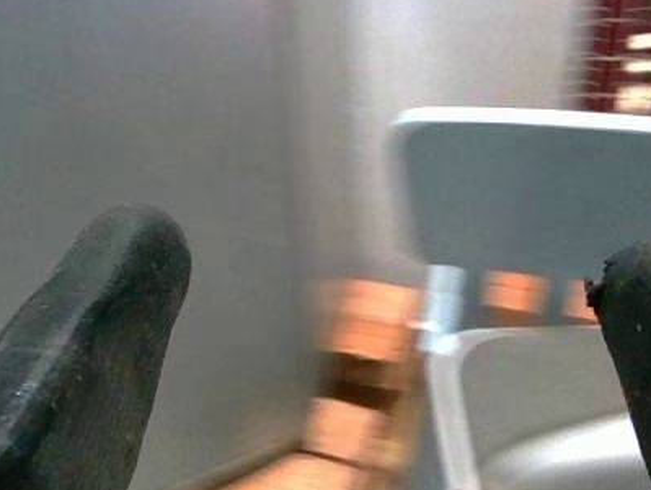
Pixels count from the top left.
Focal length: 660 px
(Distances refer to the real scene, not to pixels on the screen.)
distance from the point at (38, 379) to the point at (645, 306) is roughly 0.075 m
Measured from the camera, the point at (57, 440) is 0.062 m away.
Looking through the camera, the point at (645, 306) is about 0.088 m away.
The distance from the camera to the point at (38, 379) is 0.062 m.
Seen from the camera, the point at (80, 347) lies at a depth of 0.067 m.
